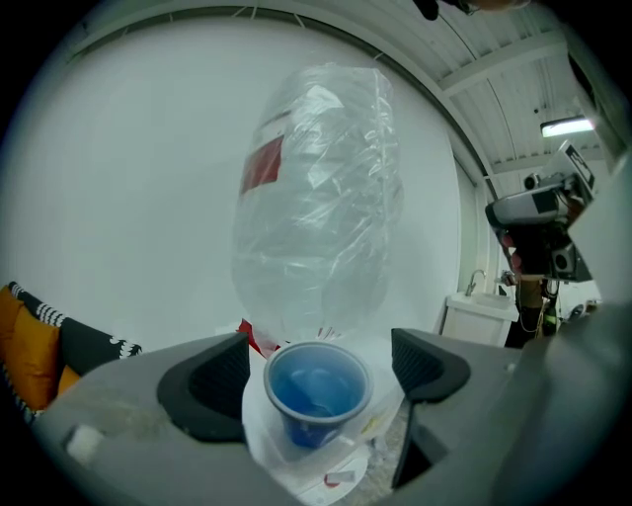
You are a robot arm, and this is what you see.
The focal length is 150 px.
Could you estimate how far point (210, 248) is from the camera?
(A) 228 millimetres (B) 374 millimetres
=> B
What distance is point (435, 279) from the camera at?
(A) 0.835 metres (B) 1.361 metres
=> A
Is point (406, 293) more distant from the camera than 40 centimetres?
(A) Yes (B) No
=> A
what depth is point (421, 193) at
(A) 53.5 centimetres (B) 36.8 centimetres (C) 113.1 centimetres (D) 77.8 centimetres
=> D
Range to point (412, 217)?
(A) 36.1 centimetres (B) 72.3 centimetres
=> B
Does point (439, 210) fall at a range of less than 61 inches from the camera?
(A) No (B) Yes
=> B
